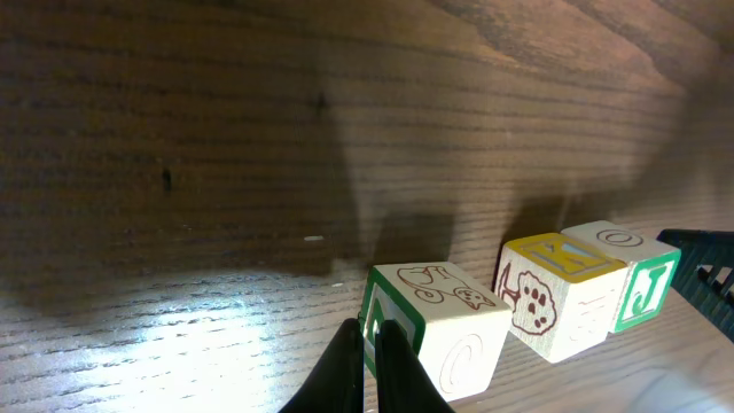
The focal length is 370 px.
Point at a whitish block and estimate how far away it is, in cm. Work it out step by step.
Position in the image: (650, 258)
Endpoints: (612, 223), (656, 315)
Size in pixels = sqrt((656 - 612)^2 + (315 - 223)^2) = 102 px
Physical size ≈ 3.8 cm
Distance = focal length * physical size / size in pixels = 370 * 3.8 / 102 = 13.8 cm
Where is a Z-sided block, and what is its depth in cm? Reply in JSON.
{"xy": [452, 317], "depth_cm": 9.2}
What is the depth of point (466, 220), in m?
0.125
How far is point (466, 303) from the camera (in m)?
0.098
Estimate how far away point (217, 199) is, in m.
0.087
